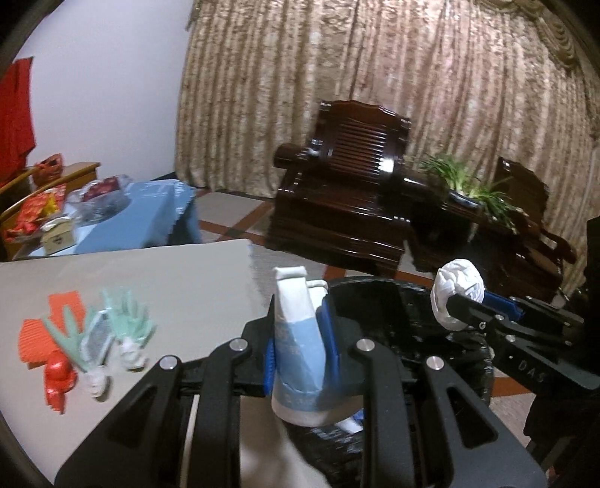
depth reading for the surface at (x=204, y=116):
1.93 metres
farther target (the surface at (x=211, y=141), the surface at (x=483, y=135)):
the surface at (x=211, y=141)
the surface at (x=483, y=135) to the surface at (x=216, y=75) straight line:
2.53 metres
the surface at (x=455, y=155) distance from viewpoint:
1.50 metres
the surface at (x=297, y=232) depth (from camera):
1.34 metres
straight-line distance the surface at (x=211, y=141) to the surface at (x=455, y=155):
2.27 metres
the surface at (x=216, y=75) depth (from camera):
1.69 metres
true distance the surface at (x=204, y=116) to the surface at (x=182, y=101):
0.38 metres
